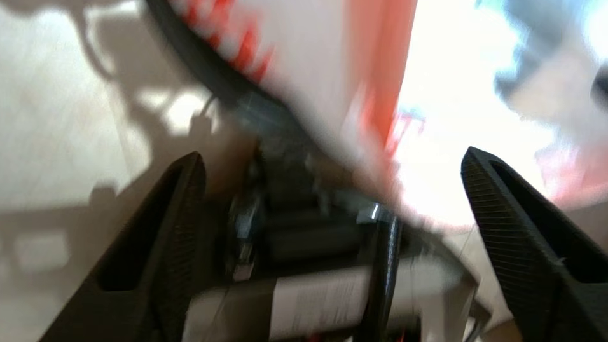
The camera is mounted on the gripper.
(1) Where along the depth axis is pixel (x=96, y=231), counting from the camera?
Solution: 611 mm
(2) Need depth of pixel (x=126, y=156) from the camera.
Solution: 549 mm
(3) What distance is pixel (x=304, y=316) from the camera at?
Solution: 427 mm
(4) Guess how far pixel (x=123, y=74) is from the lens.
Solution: 483 mm
